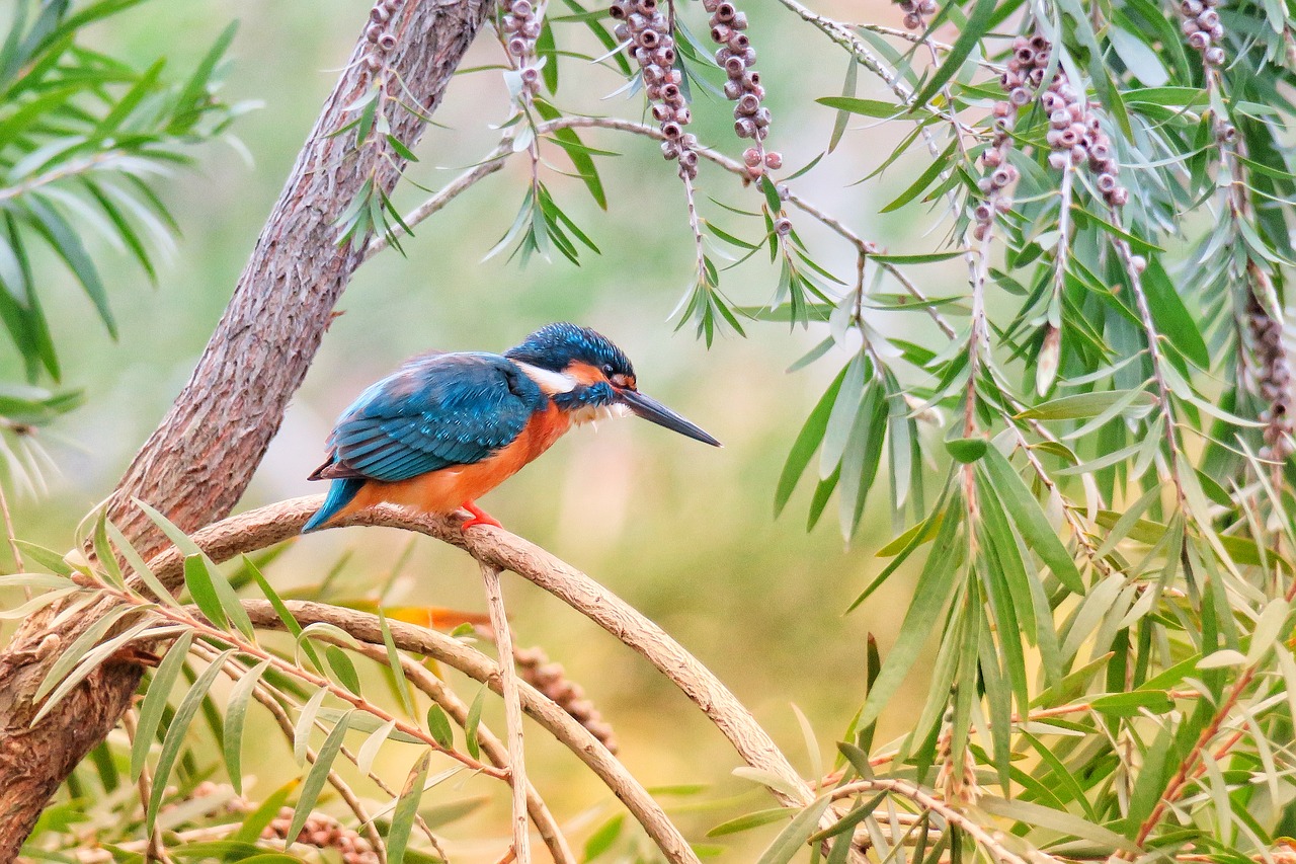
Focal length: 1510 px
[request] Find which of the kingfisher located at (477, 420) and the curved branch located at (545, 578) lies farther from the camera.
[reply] The kingfisher
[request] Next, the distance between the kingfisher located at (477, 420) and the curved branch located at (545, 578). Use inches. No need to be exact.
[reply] Approx. 6 inches
